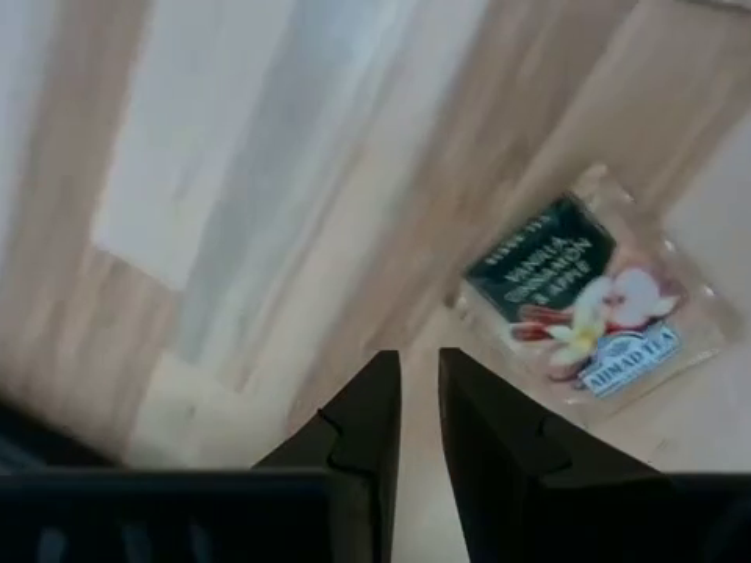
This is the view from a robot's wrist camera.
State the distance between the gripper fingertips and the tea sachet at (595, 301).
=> 88 millimeters
